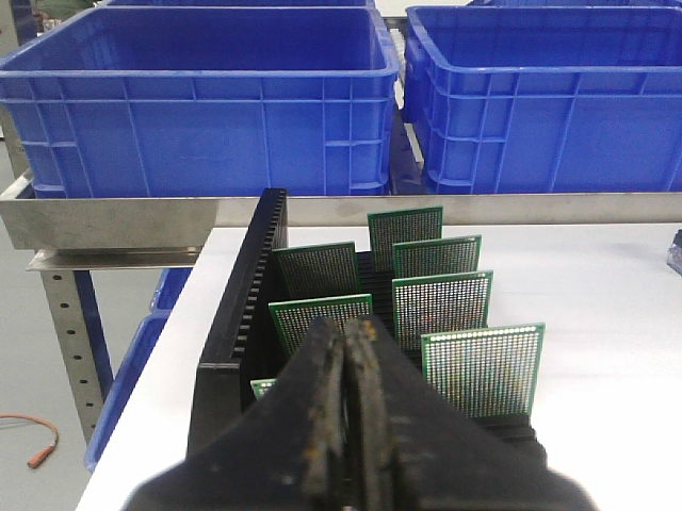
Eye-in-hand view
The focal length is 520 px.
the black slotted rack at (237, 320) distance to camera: 282 millimetres
